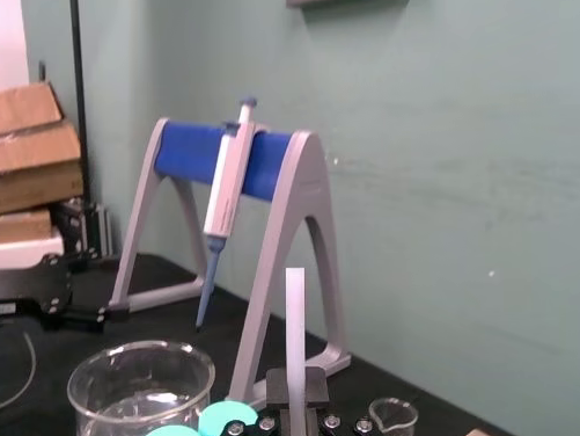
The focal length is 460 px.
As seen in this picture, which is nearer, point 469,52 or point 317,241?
point 317,241

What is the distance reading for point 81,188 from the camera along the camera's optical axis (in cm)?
180.3

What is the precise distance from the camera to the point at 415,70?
74.6 centimetres

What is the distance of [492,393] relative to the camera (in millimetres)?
731

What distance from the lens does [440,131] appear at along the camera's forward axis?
2.394 ft

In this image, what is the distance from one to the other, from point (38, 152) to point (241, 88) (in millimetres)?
1019

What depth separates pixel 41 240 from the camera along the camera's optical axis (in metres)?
1.638

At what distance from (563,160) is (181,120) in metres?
0.954

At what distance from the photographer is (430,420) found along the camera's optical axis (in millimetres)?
456

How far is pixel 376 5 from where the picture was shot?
2.551ft

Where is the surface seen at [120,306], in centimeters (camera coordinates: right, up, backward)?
(-16.4, -8.6, -43.3)

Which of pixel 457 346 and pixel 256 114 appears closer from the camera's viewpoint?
pixel 457 346

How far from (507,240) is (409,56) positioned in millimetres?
328

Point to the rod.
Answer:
(295, 315)

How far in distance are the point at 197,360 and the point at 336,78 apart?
661 millimetres

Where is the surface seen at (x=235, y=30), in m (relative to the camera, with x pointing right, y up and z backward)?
(-0.126, 0.432, -1.047)

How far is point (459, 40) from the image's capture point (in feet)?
2.261

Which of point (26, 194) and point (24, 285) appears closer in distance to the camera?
point (24, 285)
